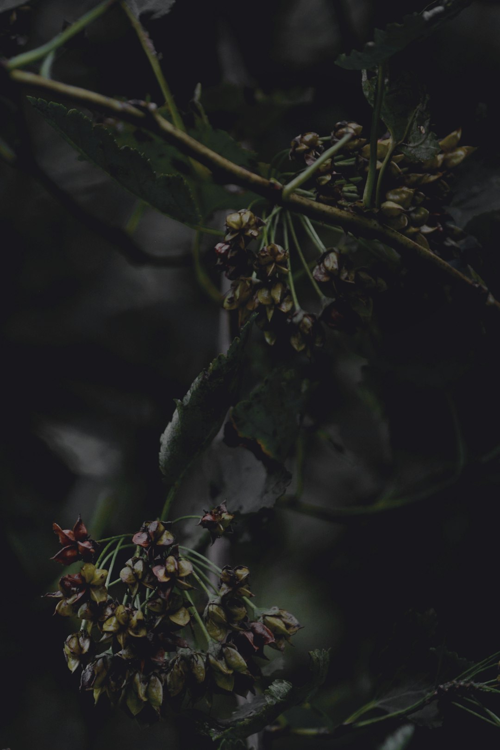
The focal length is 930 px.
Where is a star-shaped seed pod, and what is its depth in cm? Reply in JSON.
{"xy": [80, 589], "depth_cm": 18.0}
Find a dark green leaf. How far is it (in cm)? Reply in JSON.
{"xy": [202, 411], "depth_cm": 19.0}
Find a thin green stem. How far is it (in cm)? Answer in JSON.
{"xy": [373, 139], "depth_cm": 17.4}
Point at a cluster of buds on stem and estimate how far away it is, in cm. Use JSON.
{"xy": [158, 620], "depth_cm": 17.9}
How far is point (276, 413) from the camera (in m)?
0.21
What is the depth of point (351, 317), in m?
0.20
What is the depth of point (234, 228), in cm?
18.8
